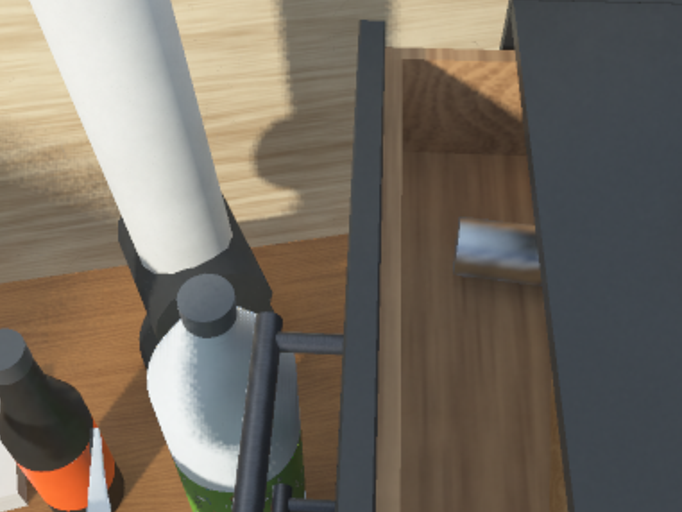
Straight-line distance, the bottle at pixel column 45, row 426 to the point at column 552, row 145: 15 inches.
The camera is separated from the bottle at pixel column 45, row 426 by 22 inches.
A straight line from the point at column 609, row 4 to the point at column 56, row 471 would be 18 inches long.
